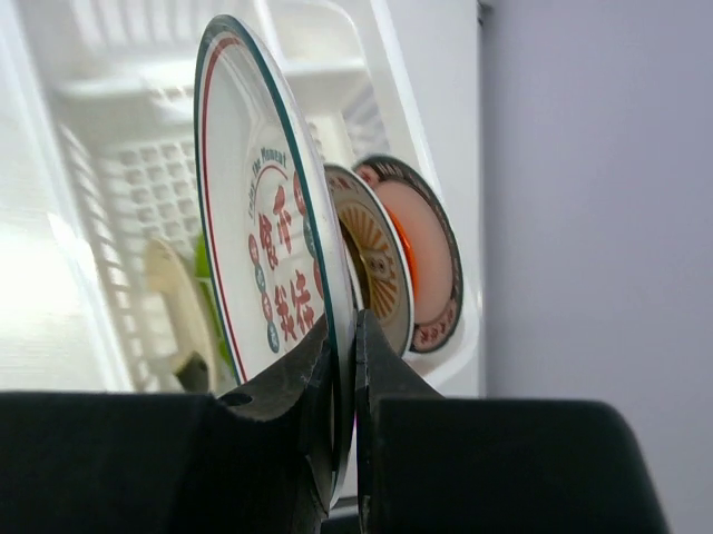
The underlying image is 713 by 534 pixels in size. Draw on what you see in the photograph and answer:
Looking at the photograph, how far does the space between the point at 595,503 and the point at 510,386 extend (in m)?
0.636

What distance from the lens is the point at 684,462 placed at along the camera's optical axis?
412 mm

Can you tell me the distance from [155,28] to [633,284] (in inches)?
21.61

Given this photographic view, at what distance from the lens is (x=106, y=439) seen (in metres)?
0.031

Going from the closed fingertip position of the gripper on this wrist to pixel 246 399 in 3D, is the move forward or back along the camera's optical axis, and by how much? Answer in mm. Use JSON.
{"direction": "back", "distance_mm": 76}

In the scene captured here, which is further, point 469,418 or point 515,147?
point 515,147

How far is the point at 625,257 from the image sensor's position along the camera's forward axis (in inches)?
18.72

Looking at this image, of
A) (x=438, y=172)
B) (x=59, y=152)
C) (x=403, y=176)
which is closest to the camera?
(x=59, y=152)

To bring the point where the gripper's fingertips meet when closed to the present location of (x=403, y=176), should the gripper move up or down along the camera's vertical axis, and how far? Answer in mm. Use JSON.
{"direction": "up", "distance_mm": 98}

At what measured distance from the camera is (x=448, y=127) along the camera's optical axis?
0.623 m

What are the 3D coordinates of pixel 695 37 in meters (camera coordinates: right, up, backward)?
(0.322, 0.222, -0.423)

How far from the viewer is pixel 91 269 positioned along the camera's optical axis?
0.303 metres

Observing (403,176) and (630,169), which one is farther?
(630,169)

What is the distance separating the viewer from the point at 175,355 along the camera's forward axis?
0.396 m

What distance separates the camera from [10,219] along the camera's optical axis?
1.307ft

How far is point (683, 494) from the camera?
16.20 inches

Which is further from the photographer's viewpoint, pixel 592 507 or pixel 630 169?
pixel 630 169

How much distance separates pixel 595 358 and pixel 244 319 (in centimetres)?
42.4

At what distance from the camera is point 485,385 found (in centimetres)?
62.1

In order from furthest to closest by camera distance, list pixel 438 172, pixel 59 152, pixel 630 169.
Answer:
pixel 438 172, pixel 630 169, pixel 59 152

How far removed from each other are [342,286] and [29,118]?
12.04 inches

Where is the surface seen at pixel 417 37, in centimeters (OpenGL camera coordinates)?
(7.2, 32.2, -61.7)

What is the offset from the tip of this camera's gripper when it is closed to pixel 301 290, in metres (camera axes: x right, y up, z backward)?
(-0.023, 0.007, -0.045)

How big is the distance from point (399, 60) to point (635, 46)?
27.4 centimetres

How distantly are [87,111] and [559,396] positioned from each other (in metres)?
0.589

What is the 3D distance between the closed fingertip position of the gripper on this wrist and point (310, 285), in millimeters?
41

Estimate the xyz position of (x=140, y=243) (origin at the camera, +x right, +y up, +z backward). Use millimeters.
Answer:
(-226, 21, -436)
